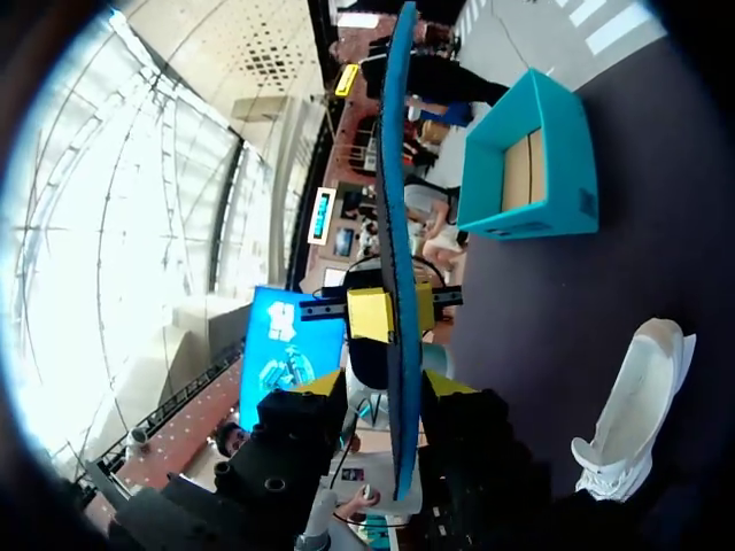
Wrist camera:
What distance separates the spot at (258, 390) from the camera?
Depth: 131.2 cm.
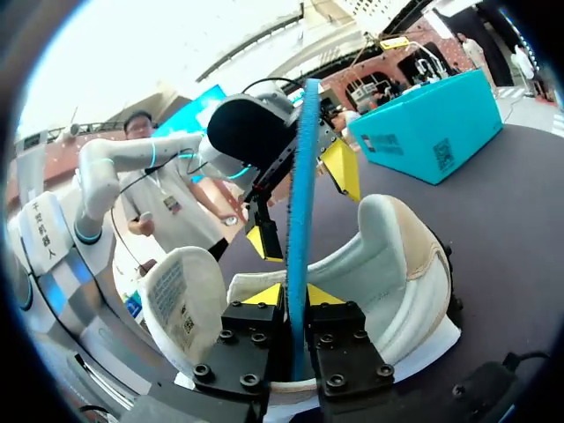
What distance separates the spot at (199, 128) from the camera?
Depth: 124.5 cm.
